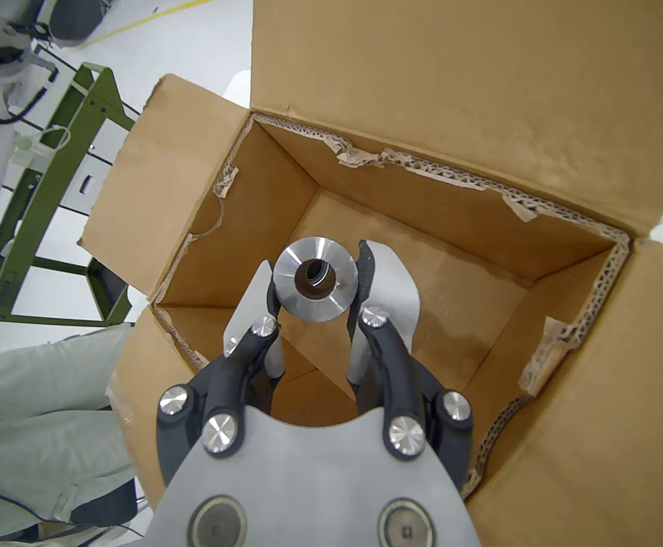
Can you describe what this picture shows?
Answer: A two-fingered gripper holds a round, shiny metal part with a hole through it above a worn cardboard box, with a green metal frame on the left.
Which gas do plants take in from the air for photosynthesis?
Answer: Carbon dioxide
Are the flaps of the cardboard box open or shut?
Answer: Open
Camera-to-point (x=408, y=13) range? Reply in plain English.
Answer: I'd estimate 0.128 m.
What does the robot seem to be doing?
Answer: Moving a metal part into or out of a box
